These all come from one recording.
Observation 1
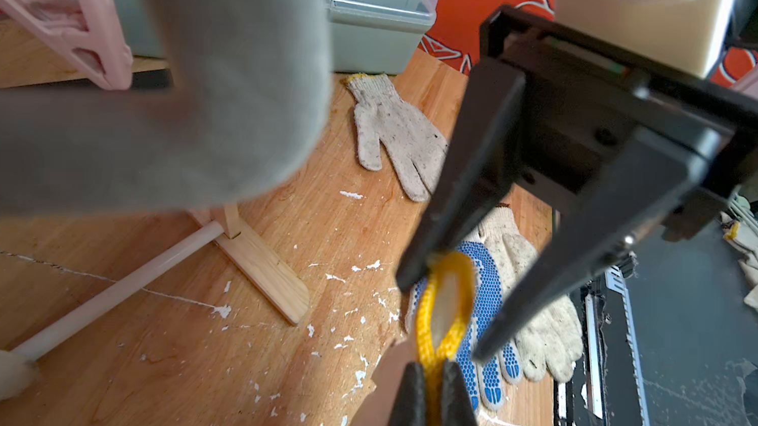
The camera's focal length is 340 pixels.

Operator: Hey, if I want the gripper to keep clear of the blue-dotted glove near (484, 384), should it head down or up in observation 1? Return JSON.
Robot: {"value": "up"}
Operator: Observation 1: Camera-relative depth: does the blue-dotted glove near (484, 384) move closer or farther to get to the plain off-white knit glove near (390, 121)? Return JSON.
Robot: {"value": "farther"}
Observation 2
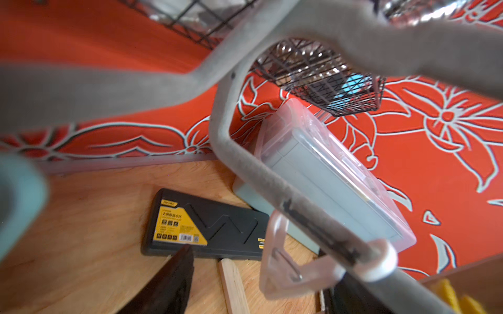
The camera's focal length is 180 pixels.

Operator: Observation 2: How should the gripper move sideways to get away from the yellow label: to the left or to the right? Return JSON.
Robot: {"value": "right"}
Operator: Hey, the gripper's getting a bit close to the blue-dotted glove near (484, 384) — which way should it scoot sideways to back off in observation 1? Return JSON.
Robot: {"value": "left"}
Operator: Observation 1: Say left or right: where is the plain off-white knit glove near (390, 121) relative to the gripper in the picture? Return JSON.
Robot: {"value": "left"}
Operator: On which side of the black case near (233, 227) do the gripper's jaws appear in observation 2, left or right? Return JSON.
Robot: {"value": "right"}
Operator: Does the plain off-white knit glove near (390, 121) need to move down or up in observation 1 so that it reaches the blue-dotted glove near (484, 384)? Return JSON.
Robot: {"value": "down"}
